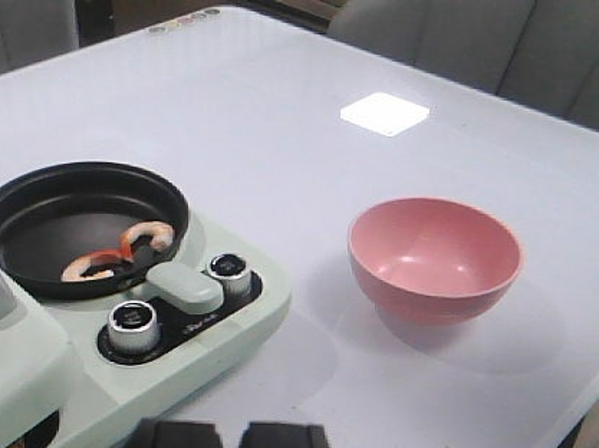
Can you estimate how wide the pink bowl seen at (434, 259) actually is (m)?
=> 0.132
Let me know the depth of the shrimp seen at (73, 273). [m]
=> 0.531
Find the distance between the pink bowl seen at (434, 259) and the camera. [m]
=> 0.611
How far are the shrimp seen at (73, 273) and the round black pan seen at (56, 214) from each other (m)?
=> 0.092
